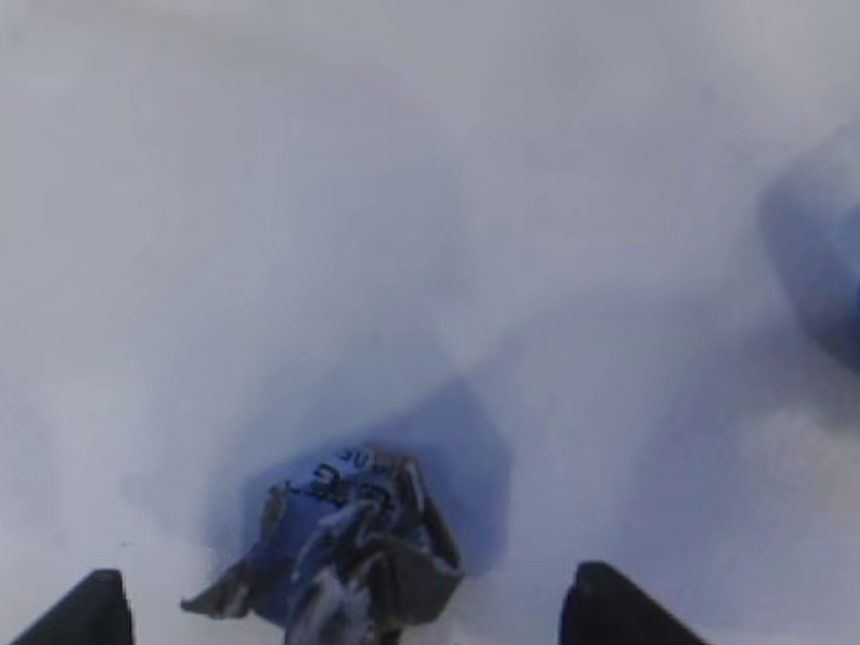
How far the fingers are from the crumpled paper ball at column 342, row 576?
Approx. 0.8cm.
